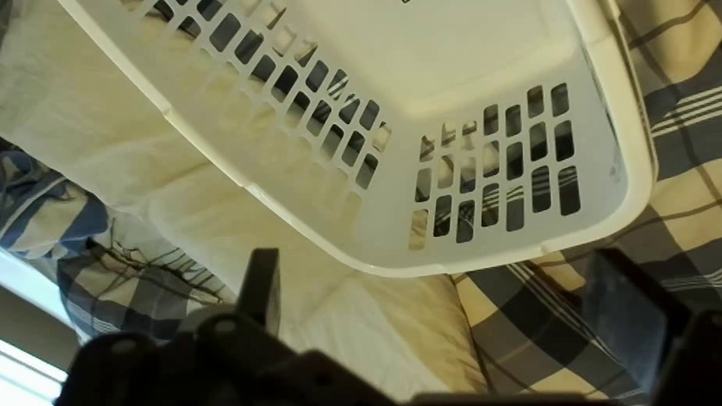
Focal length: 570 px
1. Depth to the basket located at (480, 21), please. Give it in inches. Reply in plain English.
It's about 28.7 in away.
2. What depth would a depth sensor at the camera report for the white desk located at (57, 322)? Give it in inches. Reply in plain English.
I don't see the white desk anywhere in the frame.
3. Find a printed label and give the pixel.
I don't see a printed label.
